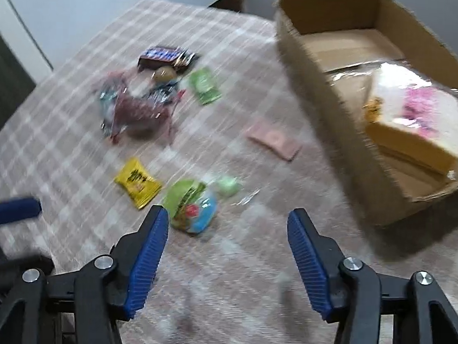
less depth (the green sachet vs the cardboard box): The cardboard box
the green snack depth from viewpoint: 18.4 cm
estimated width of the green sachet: 2.8 cm
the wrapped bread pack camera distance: 17.3 cm
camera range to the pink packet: 22.6 cm
